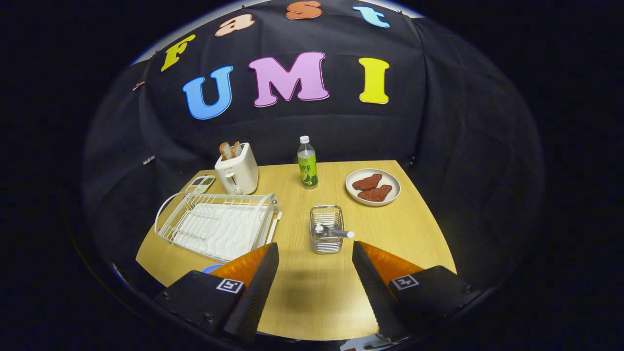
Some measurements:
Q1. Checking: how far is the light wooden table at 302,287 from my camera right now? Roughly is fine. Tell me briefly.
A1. Approximately 28 centimeters.

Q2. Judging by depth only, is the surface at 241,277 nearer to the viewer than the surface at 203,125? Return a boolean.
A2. true

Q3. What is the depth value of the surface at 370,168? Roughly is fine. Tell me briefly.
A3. Somewhere near 62 centimeters.

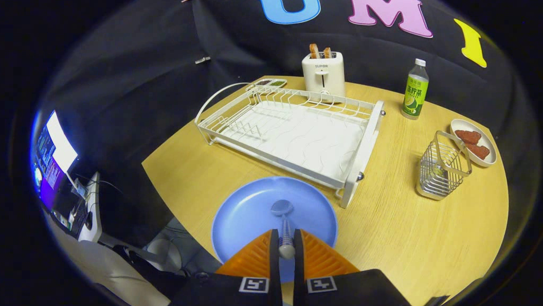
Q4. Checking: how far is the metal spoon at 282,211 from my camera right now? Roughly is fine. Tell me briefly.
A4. Approximately 25 centimeters.

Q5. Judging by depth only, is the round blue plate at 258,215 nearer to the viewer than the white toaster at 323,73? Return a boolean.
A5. true

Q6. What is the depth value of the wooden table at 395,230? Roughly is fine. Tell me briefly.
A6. Somewhere near 19 centimeters.

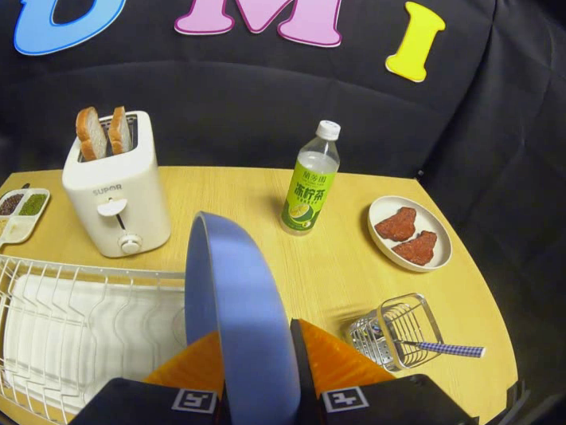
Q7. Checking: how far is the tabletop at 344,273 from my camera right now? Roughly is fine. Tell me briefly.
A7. Approximately 40 centimeters.

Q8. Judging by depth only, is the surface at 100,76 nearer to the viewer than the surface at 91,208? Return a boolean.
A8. false

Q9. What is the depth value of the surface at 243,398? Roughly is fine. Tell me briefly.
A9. Somewhere near 6 centimeters.

